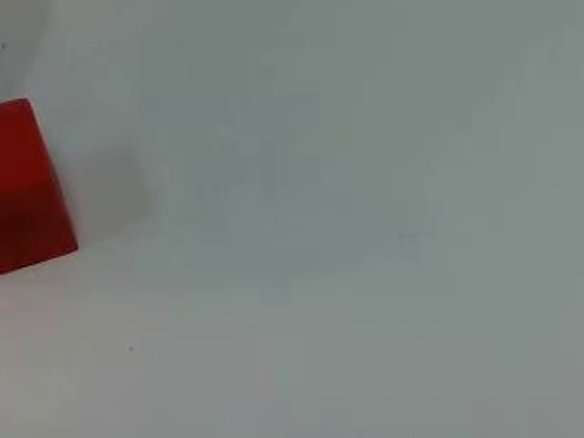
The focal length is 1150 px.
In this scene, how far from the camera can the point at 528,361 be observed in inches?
17.61

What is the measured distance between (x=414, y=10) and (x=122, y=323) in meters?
0.227

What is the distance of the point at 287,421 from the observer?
440mm

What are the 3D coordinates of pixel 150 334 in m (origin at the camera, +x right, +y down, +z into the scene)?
(-0.057, 0.047, 0.472)

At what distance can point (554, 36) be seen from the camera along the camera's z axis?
1.856 feet

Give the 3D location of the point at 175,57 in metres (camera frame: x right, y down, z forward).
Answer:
(-0.057, -0.080, 0.578)

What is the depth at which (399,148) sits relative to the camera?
1.726ft

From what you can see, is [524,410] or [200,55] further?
[200,55]

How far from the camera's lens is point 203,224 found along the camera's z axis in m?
0.507

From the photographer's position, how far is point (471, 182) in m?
0.509

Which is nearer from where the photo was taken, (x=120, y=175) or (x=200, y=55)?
(x=120, y=175)

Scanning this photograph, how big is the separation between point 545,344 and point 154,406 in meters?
0.154

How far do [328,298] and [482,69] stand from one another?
153mm

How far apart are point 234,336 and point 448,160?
0.130 m

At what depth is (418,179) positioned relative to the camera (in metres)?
0.513

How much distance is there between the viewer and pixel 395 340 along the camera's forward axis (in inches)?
18.09

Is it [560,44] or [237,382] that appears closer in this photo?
[237,382]

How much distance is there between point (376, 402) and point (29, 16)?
0.292m

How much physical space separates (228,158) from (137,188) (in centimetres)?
4.3

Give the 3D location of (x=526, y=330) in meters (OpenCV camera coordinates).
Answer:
(0.093, 0.045, 0.456)

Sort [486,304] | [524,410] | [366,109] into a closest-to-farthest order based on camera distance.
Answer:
[524,410]
[486,304]
[366,109]

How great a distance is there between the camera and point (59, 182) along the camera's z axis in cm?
53.0

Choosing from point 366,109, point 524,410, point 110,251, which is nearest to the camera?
point 524,410
